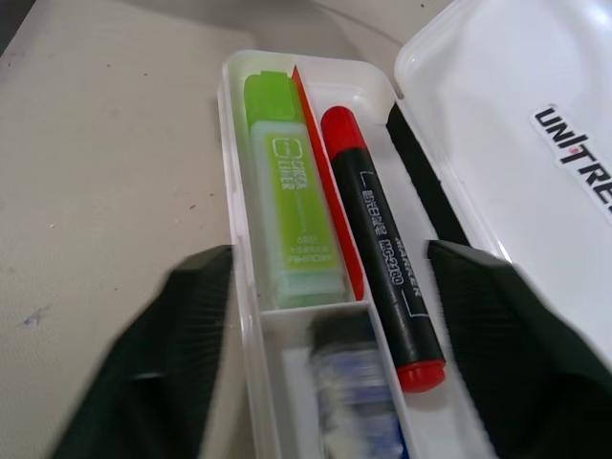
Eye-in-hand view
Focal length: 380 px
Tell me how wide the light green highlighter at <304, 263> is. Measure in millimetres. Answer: 24 millimeters
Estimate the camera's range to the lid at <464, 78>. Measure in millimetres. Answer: 177 millimeters
